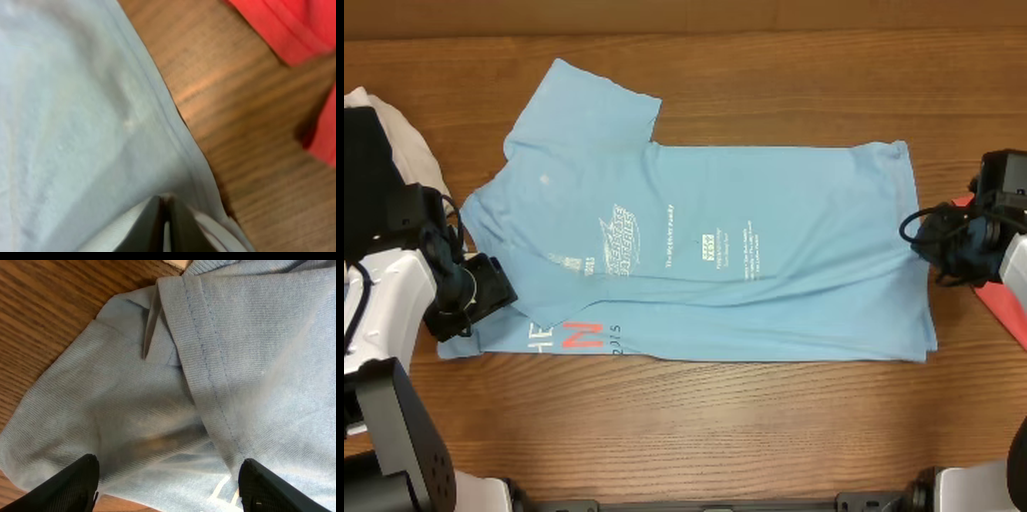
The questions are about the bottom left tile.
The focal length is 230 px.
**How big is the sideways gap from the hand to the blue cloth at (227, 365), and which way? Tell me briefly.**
To be in line with the blue cloth at (227, 365), the fingertips should slide 0.9in right.

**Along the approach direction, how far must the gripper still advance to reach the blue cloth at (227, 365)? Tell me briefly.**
To be level with the blue cloth at (227, 365), the gripper must still advance 0.6in.

